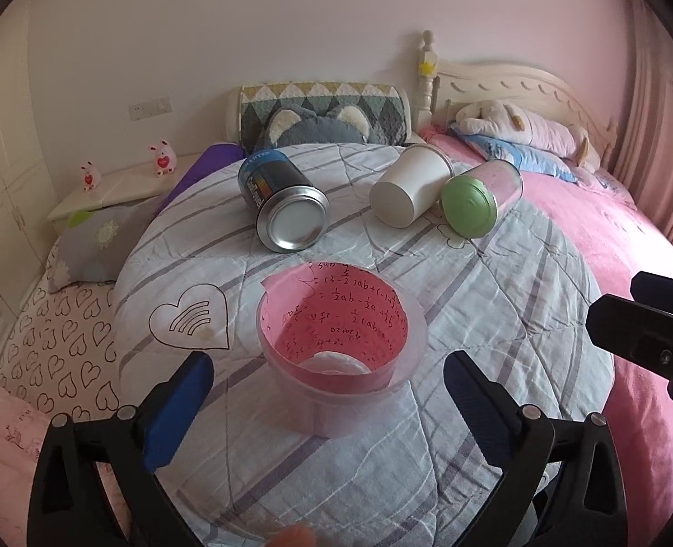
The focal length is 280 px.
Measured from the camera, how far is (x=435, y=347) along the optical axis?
0.173 metres

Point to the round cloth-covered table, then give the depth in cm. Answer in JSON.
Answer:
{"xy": [491, 292], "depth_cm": 21.3}

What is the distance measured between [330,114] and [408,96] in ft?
1.629

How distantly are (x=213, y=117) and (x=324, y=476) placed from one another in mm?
1389

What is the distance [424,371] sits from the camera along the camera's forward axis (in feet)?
0.524

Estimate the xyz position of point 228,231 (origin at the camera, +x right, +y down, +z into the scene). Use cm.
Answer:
(-10.7, -4.2, 26.1)

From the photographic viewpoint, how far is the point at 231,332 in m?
0.174

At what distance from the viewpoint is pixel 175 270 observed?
0.215 meters

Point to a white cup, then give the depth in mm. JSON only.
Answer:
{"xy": [412, 186], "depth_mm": 253}

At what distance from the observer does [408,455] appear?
12.0cm

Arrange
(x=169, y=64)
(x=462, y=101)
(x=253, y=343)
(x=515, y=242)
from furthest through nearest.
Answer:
1. (x=462, y=101)
2. (x=169, y=64)
3. (x=515, y=242)
4. (x=253, y=343)

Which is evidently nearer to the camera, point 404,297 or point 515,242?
point 404,297

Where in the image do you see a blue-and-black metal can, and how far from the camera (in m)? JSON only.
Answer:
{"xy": [281, 199], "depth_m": 0.206}

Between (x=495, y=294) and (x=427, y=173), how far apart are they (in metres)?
0.140

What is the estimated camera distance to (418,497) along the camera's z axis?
0.339 ft

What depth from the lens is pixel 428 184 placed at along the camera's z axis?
10.33 inches

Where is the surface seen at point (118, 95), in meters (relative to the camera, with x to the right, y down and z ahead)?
(-1.093, -0.909, 0.854)

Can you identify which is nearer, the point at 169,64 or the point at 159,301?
the point at 159,301

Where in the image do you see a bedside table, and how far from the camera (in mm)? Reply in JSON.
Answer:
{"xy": [112, 193], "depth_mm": 926}

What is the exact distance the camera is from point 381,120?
0.990 m

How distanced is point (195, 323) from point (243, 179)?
0.505 ft
